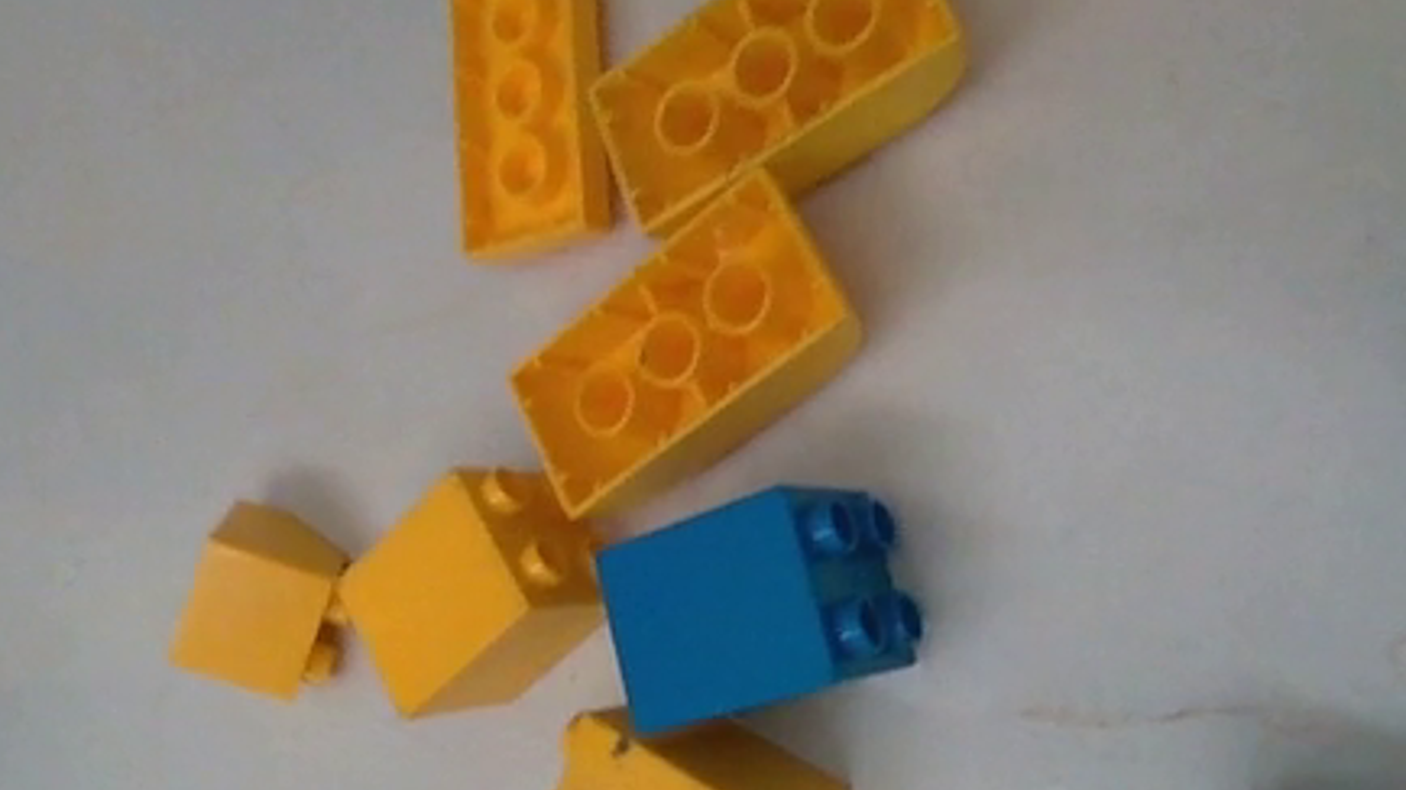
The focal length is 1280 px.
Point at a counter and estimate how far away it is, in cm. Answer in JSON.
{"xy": [46, 202], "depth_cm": 36.9}
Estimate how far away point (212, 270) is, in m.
0.325
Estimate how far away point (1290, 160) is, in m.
0.188
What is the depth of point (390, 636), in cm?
24.1
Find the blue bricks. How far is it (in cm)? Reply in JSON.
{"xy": [759, 610], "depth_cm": 19.8}
